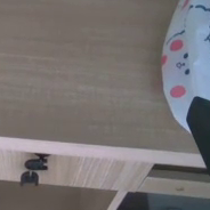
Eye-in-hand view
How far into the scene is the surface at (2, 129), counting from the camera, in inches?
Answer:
It's about 17.0 in away.
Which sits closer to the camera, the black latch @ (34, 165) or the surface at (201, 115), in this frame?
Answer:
The closer one is the surface at (201, 115).
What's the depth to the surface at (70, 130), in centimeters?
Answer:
Roughly 45.1 cm from the viewpoint.
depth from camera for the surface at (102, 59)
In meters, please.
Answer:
About 0.535 m.
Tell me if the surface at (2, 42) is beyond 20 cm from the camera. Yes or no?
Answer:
Yes
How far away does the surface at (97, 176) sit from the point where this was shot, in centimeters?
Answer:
54.6 cm, roughly.
